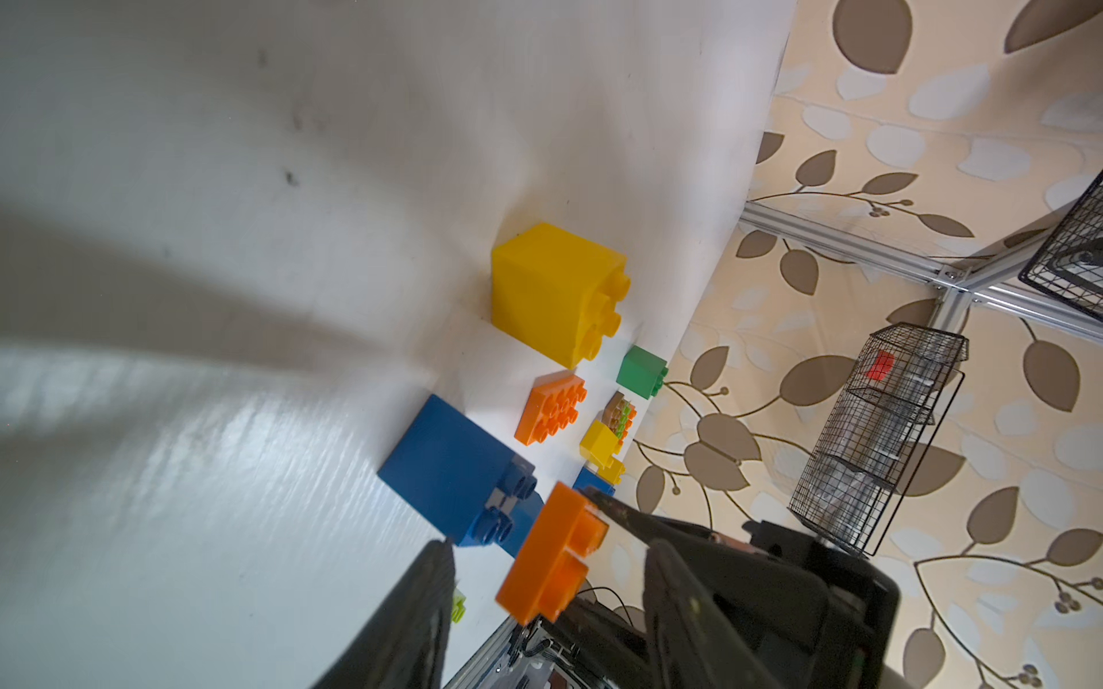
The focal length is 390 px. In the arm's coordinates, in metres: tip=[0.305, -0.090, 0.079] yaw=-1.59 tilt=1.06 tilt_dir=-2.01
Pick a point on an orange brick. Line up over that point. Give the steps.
Orange brick: at (546, 577)
Spot straight below the gripper: (369, 431)
Offset right in the picture ~ 0.002 m
Offset up in the picture ~ -0.033 m
Picture right, in the arm's axes = (cos(yaw), sin(yaw)) = (cos(-1.59), sin(-1.59)) = (-0.019, -1.000)
Picture up, in the arm's axes = (-sin(yaw), cos(yaw)) = (1.000, -0.019)
Move = offset right * picture right + offset up * picture up = 0.002 * (-0.019, -1.000) + (-0.033) * (1.000, -0.019) = (-0.033, -0.001) m
Target = tip + move = (0.305, -0.090) + (-0.033, -0.001) = (0.272, -0.091) m
Length of the move = sqrt((-0.033)**2 + (-0.001)**2) = 0.033 m
Lined up already (within 0.02 m)? 0.033 >= 0.02, so no
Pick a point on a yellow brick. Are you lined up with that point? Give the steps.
Yellow brick: at (560, 281)
Spot straight below the gripper: (369, 431)
Offset right in the picture ~ 0.062 m
Offset up in the picture ~ 0.026 m
Picture right, in the arm's axes = (cos(yaw), sin(yaw)) = (cos(-1.59), sin(-1.59)) = (-0.019, -1.000)
Picture up, in the arm's axes = (-sin(yaw), cos(yaw)) = (1.000, -0.019)
Move = offset right * picture right + offset up * picture up = 0.062 * (-0.019, -1.000) + 0.026 * (1.000, -0.019) = (0.025, -0.062) m
Target = tip + move = (0.305, -0.090) + (0.025, -0.062) = (0.330, -0.152) m
Length of the move = sqrt(0.025**2 + (-0.062)**2) = 0.067 m
Lined up (within 0.02 m)? 0.067 >= 0.02, so no
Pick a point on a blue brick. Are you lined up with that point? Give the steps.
Blue brick: at (454, 472)
Spot straight below the gripper: (369, 431)
Offset right in the picture ~ 0.008 m
Offset up in the picture ~ -0.018 m
Picture right, in the arm's axes = (cos(yaw), sin(yaw)) = (cos(-1.59), sin(-1.59)) = (-0.019, -1.000)
Picture up, in the arm's axes = (-sin(yaw), cos(yaw)) = (1.000, -0.019)
Move = offset right * picture right + offset up * picture up = 0.008 * (-0.019, -1.000) + (-0.018) * (1.000, -0.019) = (-0.018, -0.008) m
Target = tip + move = (0.305, -0.090) + (-0.018, -0.008) = (0.287, -0.098) m
Length of the move = sqrt((-0.018)**2 + (-0.008)**2) = 0.01970 m
Lined up (within 0.02 m)? 0.01970 < 0.02, so yes
